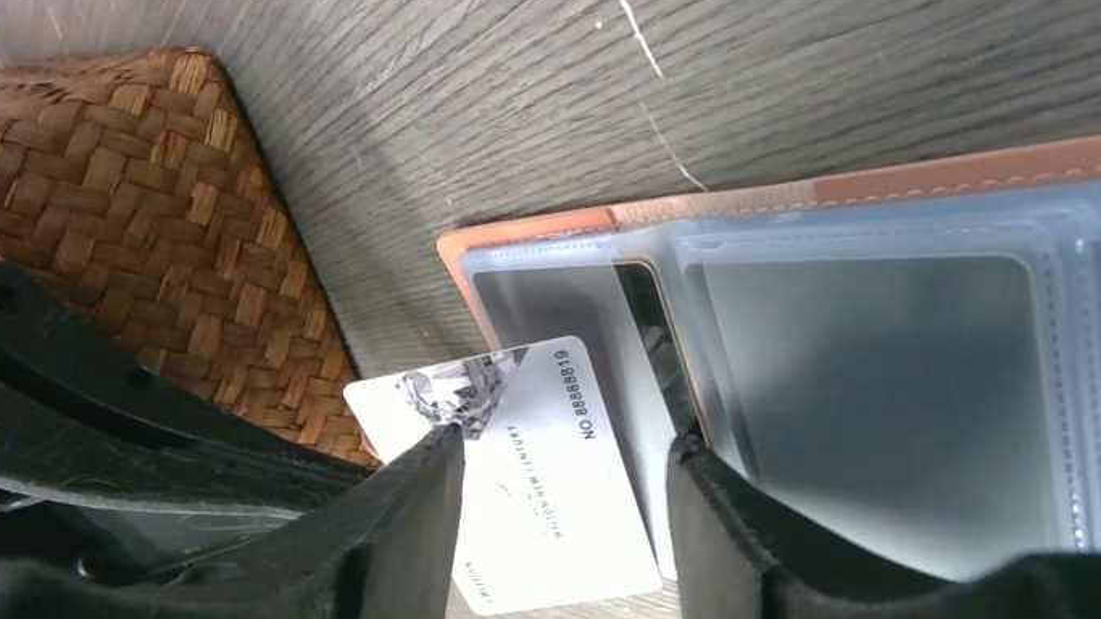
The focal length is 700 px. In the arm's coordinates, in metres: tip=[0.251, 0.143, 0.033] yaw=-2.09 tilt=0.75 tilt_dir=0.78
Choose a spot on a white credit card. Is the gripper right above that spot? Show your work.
White credit card: at (545, 465)
Spot straight below the gripper: (583, 428)
Gap right in the picture ≈ -0.006 m
Gap up in the picture ≈ -0.012 m
Picture right, in the arm's axes = (cos(yaw), sin(yaw)) = (cos(-2.09), sin(-2.09)) = (-0.496, -0.868)
Picture up, in the arm's axes = (-sin(yaw), cos(yaw)) = (0.868, -0.496)
Move = gap right × picture right + gap up × picture up = -0.006 × (-0.496, -0.868) + (-0.012) × (0.868, -0.496) = (-0.007, 0.011) m
Target = tip + move = (0.251, 0.143) + (-0.007, 0.011) = (0.244, 0.154) m
Distance to move = √((-0.007)² + 0.011²) = 0.013 m
Lined up (within 0.02 m)? 0.013 < 0.02, so yes
